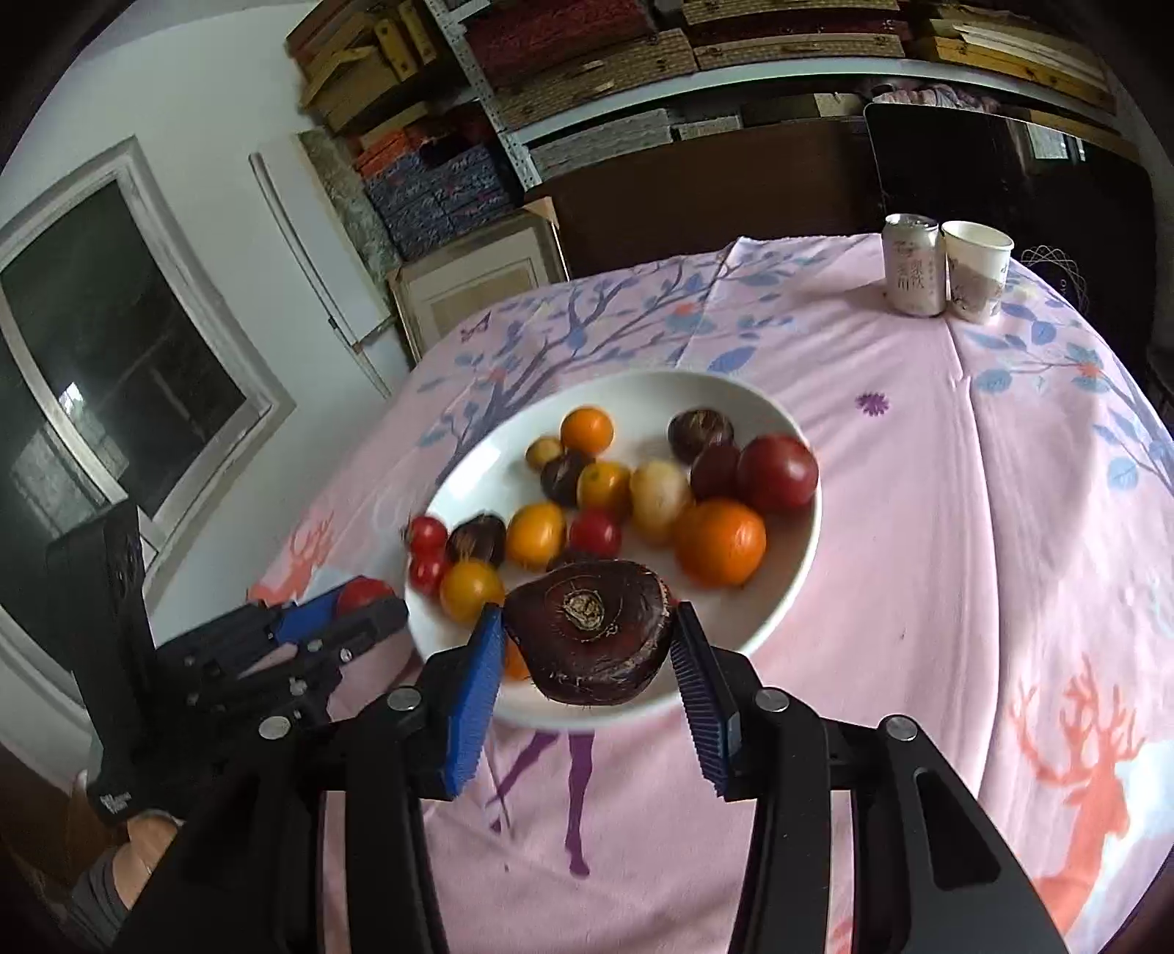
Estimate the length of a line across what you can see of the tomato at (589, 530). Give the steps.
Real span ≈ 2.9 cm
Edges: (571, 525), (620, 539)
Apparent span = sqrt((620 - 571)^2 + (539 - 525)^2) = 51 px
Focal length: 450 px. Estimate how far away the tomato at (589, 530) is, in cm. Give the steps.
Depth = focal length * real span / apparent span = 450 * 2.9 / 51 = 25.6 cm
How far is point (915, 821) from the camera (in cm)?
4.1
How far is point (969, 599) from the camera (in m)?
0.161
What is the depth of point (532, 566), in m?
0.259
